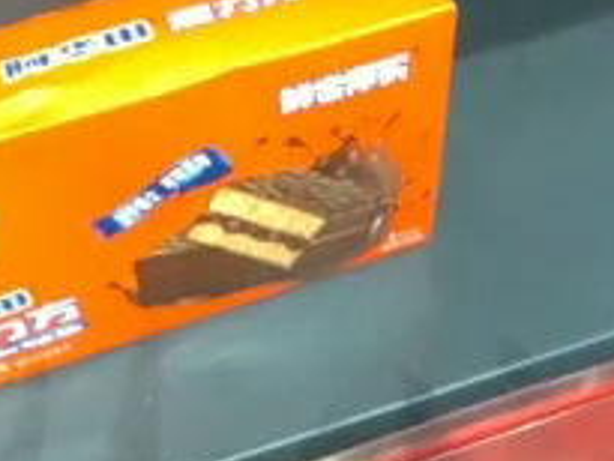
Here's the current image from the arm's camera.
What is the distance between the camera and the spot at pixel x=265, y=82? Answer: Roughly 9.3 inches from the viewpoint.
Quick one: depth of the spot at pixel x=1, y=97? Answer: It's 8.6 inches away.
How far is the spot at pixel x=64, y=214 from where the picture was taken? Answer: About 9.6 inches.
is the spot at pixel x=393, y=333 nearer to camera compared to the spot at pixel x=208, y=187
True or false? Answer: False
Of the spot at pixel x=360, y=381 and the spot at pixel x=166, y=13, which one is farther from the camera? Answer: The spot at pixel x=360, y=381 is further.
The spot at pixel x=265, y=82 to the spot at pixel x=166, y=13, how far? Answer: approx 1.2 inches
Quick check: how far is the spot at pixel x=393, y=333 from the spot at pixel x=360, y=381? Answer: Best guess: 0.7 inches.
